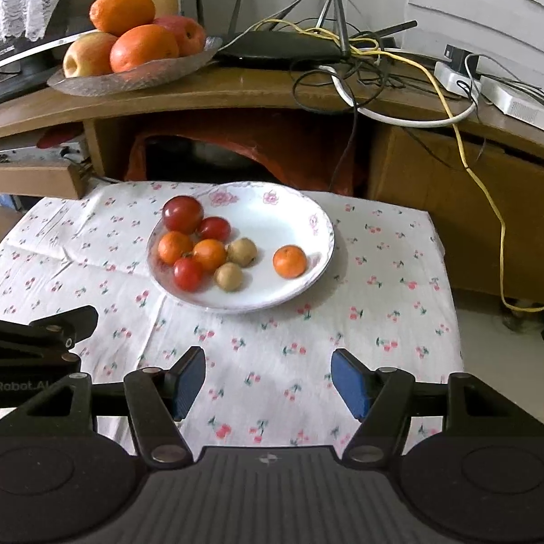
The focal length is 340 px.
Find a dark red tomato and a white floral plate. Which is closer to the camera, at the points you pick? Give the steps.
Dark red tomato: pixel (182, 212), depth ≈ 32.4 cm
White floral plate: pixel (276, 216), depth ≈ 37.1 cm
Compare the depths: 32.4 < 37.1
Closer: dark red tomato
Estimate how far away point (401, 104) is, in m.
0.33
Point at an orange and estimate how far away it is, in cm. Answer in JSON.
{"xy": [119, 11], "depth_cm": 30.5}
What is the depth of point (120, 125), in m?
0.45
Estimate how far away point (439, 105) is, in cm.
34.4
